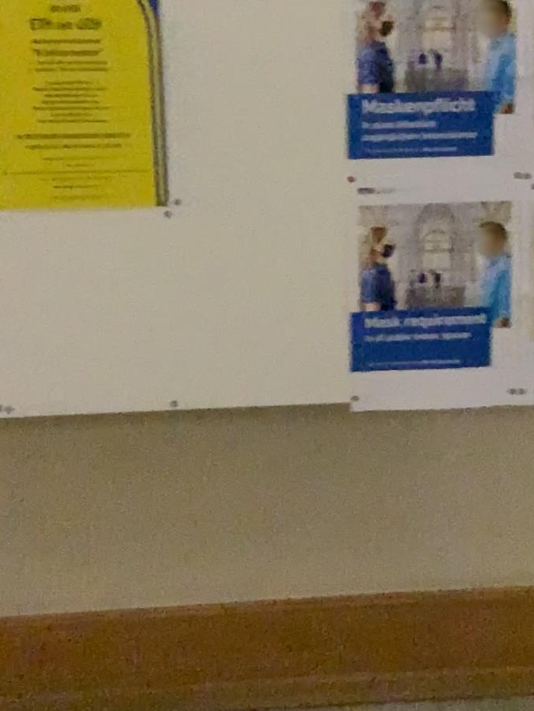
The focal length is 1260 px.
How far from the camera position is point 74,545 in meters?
2.58

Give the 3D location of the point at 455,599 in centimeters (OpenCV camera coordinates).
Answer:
(39, 50, 262)

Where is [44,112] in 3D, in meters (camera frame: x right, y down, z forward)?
(-0.36, -0.39, 2.04)

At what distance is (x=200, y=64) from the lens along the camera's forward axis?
6.64 feet

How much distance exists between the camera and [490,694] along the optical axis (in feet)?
8.60

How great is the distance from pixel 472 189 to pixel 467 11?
11.7 inches

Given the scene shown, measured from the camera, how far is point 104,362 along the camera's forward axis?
218 cm

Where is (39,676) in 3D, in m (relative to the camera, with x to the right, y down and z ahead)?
(-0.45, 0.64, 2.62)

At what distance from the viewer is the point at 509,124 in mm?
2055

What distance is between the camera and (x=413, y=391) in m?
2.20

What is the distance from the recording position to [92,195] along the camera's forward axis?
2085 millimetres

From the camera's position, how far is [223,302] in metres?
2.15

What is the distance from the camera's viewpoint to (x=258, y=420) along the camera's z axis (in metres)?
2.51
